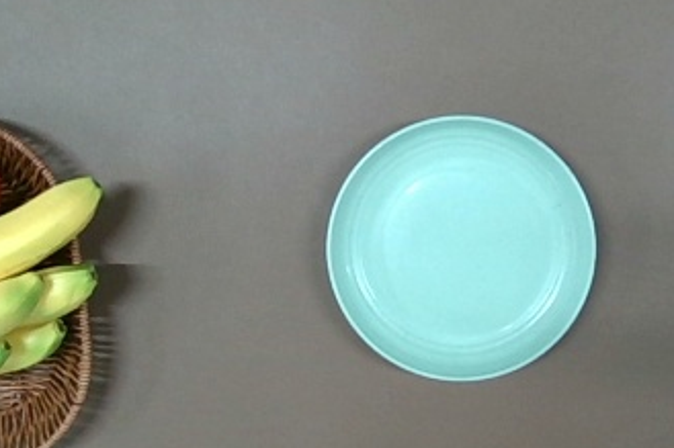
### Centring the mint-green plate seen at (x=461, y=230) horizontally in the frame: does it need to travel right or left?
left

### Is the mint-green plate seen at (x=461, y=230) less than 4.3 inches wide? Answer yes or no.
no

